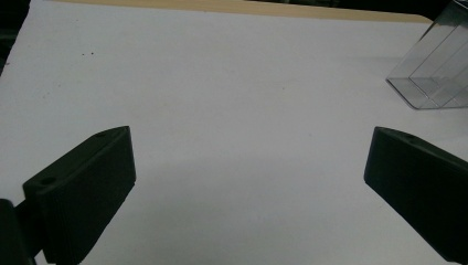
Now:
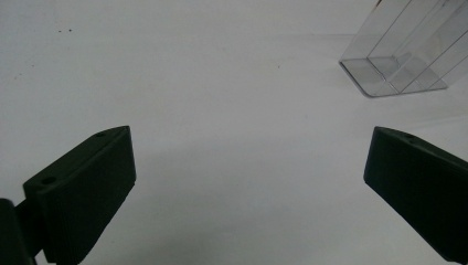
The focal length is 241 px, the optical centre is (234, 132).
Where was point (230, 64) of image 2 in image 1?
[237, 86]
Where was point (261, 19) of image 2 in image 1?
[265, 45]
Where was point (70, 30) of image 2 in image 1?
[92, 53]
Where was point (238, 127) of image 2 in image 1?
[245, 145]
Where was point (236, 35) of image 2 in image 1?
[243, 60]
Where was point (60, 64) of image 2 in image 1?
[83, 84]
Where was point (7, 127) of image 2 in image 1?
[36, 141]
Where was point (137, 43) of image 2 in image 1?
[152, 66]
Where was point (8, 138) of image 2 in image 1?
[37, 151]
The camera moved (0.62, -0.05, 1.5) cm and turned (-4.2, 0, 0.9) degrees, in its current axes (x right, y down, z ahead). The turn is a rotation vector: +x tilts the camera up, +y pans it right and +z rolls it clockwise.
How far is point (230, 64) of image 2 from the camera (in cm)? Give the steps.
In image 1: (237, 86)
Lens distortion: small
With the camera's turn undone = (237, 86) rotated by (4.2, 0, -0.9) degrees = (236, 67)
Parallax in x = 236 - 230 = 6 px, too small to triangulate
Estimated depth ~ 23.0 cm
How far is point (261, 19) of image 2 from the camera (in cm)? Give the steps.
In image 1: (265, 45)
Lens distortion: small
With the camera's turn undone = (265, 45) rotated by (4.2, 0, -0.9) degrees = (264, 24)
Parallax in y = 24 - 19 = 5 px, too small to triangulate
Estimated depth ~ 28.9 cm
